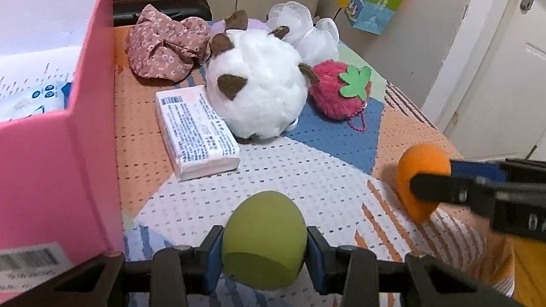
Q1. Looking at a transparency of this image from the side where it reads correctly, is the floral scrunchie to the right or left?
A1. Left

Q2. Should the camera pan left to bring the floral scrunchie to the centre of the shot?
A2. Yes

Q3. Moving at the same steady speed straight from the camera, which could the gripper reach first, the white plush at (253, 86) or the green egg-shaped sponge?
A3. The green egg-shaped sponge

Q4. If the tissue pack tows the red strawberry plush at (338, 89) behind it, which way is the pair heading in the image, left or right?
A4. Left

Q5. Which direction should the floral scrunchie be pushed, toward the camera or away from the camera, so it ends up the same distance from the lens as the green egg-shaped sponge?
A5. Toward the camera

Q6. Scanning this photo from top to bottom, which do you reach first, the floral scrunchie or the tissue pack?
A6. The floral scrunchie

